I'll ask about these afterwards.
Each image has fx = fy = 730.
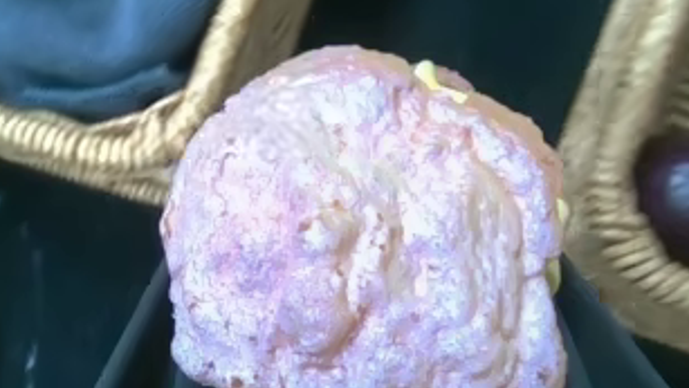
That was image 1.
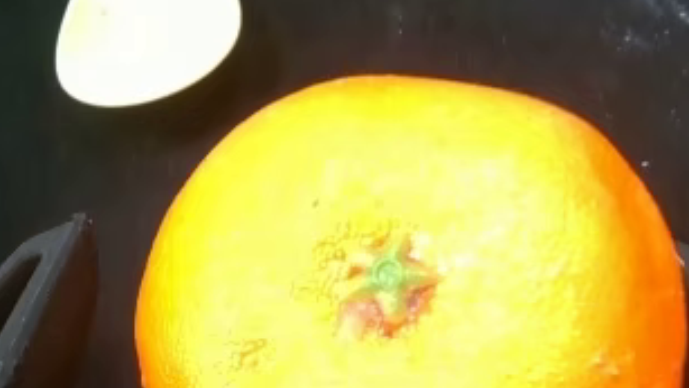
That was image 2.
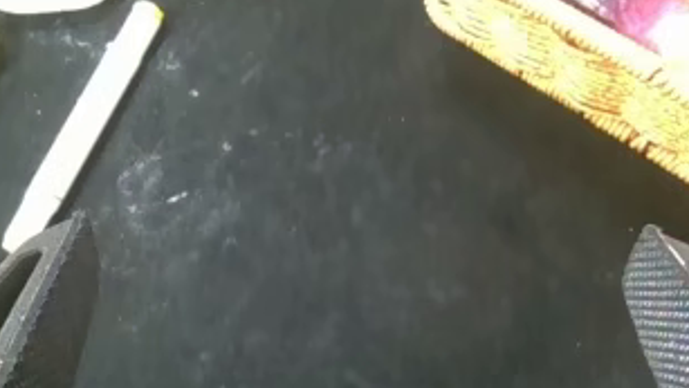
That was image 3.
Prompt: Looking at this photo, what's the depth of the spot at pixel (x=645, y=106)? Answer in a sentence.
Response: Relative to the camera, the spot at pixel (x=645, y=106) sits at a depth of 11.0 inches.

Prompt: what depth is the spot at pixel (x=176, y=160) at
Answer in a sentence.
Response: The z-distance from the camera to the spot at pixel (x=176, y=160) is 14.9 inches.

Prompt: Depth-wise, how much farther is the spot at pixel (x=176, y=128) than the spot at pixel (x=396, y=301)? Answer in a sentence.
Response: Taking the spot at pixel (x=396, y=301) as the reference, the spot at pixel (x=176, y=128) is farther away by 2.8 inches.

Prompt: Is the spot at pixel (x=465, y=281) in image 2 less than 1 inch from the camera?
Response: No.

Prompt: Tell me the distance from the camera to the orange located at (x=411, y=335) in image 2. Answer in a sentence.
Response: The distance between the lens and the orange located at (x=411, y=335) in image 2 is 3.2 inches.

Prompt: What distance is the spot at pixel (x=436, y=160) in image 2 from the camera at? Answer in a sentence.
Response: Measured from the camera, the spot at pixel (x=436, y=160) in image 2 is 3.5 inches away.

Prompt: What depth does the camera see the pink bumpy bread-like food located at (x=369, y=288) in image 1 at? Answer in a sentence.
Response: From the lens, the pink bumpy bread-like food located at (x=369, y=288) in image 1 is about 3.0 inches away.

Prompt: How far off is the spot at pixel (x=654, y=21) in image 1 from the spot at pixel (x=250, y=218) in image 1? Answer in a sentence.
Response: The spot at pixel (x=654, y=21) in image 1 lies at a distance from the spot at pixel (x=250, y=218) in image 1 of about 5.1 inches.

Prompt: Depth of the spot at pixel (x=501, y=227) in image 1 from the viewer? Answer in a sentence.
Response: Relative to the camera, the spot at pixel (x=501, y=227) in image 1 sits at a depth of 3.3 inches.

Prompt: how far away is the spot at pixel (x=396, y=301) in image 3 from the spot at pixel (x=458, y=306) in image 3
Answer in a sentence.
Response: The distance from the spot at pixel (x=458, y=306) in image 3 to the spot at pixel (x=396, y=301) in image 3 is 1.1 inches.

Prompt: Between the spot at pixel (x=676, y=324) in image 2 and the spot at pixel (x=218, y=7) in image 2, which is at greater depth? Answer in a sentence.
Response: As for the spot at pixel (x=676, y=324) in image 2 and the spot at pixel (x=218, y=7) in image 2, the farther away is the spot at pixel (x=218, y=7) in image 2.

